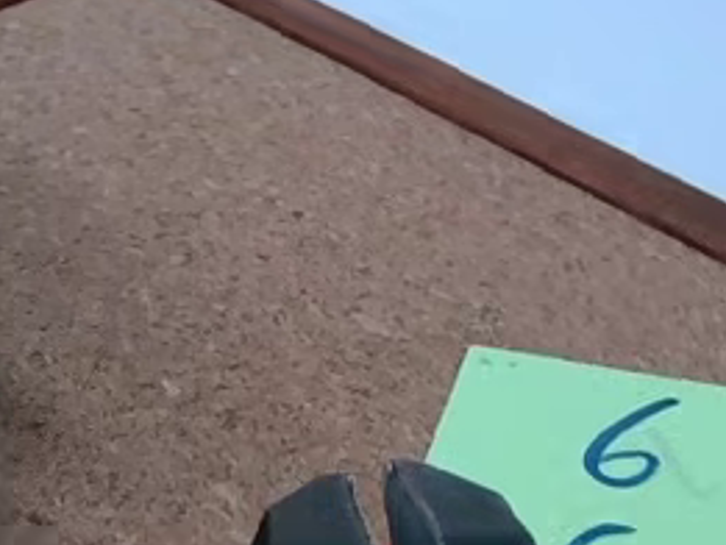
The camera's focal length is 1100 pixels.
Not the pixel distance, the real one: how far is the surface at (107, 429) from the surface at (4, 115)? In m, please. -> Approx. 0.099 m
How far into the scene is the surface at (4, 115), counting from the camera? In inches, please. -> Approx. 9.7 in
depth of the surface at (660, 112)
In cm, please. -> Approx. 30.4 cm
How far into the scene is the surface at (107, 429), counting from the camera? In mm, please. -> Approx. 178 mm
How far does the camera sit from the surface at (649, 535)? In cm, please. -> Approx. 17.6 cm
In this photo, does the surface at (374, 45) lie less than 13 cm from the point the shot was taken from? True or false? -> False
